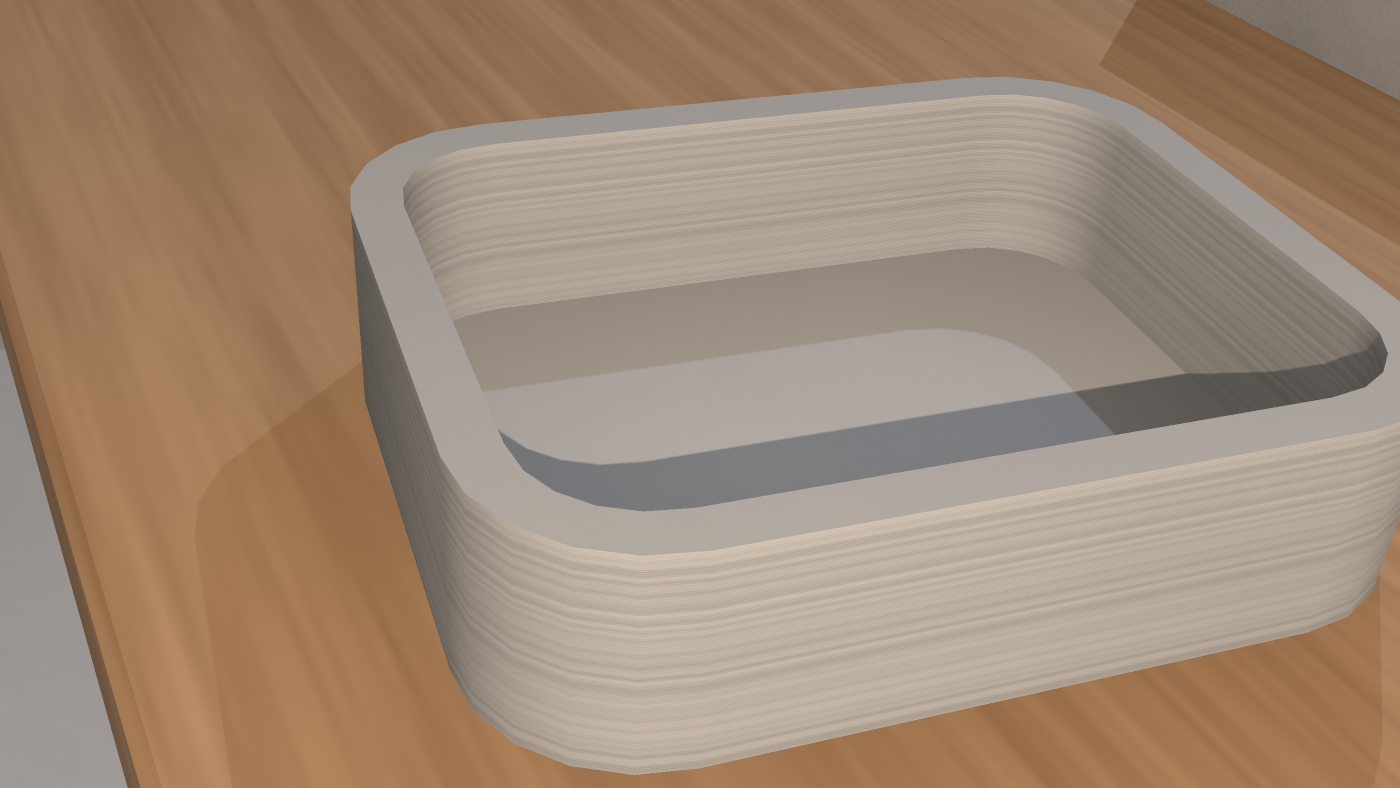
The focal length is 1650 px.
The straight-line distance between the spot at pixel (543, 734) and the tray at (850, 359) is 9.0 cm.
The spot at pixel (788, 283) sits 26.8 cm from the camera.
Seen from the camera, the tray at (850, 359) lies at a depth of 25.0 cm.
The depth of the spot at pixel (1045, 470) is 18.0 cm.
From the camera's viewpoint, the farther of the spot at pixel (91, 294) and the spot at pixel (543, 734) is the spot at pixel (91, 294).
